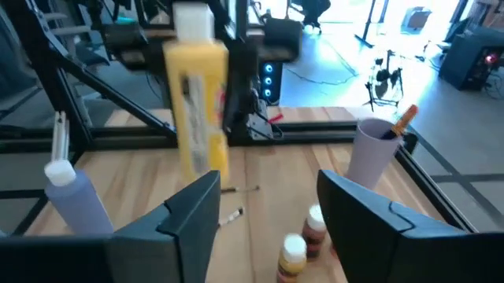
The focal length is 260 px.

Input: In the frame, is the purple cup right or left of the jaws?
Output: Right
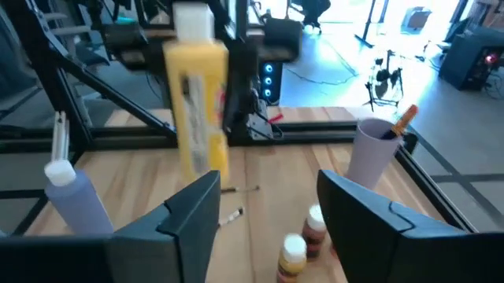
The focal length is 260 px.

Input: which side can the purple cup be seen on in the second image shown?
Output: Right
